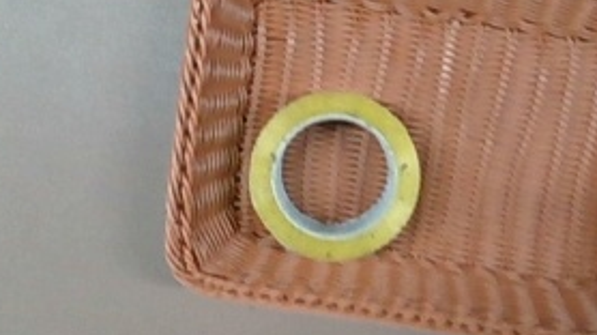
Query: When grasped by the same hand, would the brown wicker basket @ (557, 91) stick out less far from the fingers than the tape roll?
Result: No
Query: In the sentence 'the tape roll is ___ than the brown wicker basket @ (557, 91)', which word makes the sentence false, bigger or smaller?
Result: Bigger
Query: Suppose a robot must pull the brown wicker basket @ (557, 91), not push it, so it ends up further off-centre in the image. Which side of the brown wicker basket @ (557, 91) should the gripper hold, right or left?
Result: Right
